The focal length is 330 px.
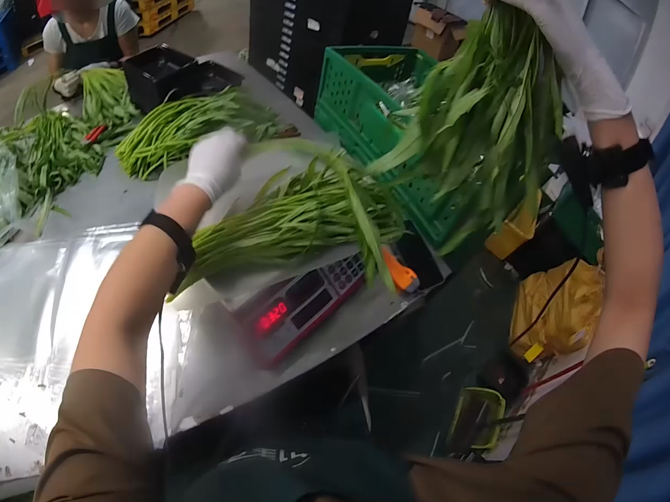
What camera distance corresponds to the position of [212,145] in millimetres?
429

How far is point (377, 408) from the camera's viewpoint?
128.1cm

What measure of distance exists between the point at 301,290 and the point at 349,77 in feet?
1.965

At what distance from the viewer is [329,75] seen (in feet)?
2.855

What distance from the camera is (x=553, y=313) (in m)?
1.437

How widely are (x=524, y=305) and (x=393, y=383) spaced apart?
909 mm

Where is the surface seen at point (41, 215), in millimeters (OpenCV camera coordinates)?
(-677, -75, 543)

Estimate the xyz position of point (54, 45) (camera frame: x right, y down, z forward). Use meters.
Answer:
(-1.029, -0.810, 0.730)

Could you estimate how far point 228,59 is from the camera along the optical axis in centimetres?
93.7

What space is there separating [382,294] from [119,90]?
93.5 cm

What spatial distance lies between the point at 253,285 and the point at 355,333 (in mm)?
219

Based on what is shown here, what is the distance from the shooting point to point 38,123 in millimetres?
615

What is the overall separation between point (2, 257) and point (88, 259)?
278 millimetres

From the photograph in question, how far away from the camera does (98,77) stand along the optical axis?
2.406 ft

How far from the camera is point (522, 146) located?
0.310 metres

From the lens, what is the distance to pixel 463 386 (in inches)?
58.20

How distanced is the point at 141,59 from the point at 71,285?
2.218 feet

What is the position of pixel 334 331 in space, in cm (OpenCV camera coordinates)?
(0.2, 14.0, 56.7)
